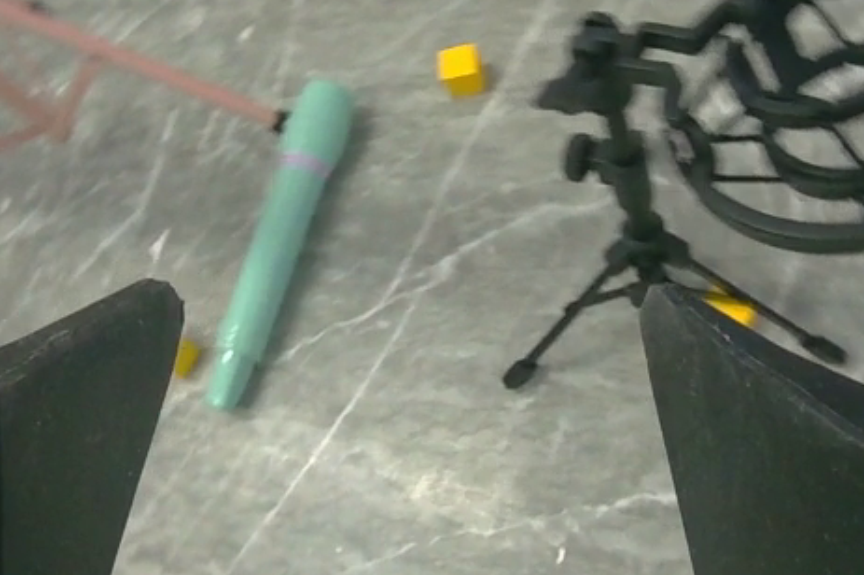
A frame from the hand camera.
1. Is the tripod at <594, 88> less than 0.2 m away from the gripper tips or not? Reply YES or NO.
YES.
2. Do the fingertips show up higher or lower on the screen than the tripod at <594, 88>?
Lower.
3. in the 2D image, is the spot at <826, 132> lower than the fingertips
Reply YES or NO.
NO.
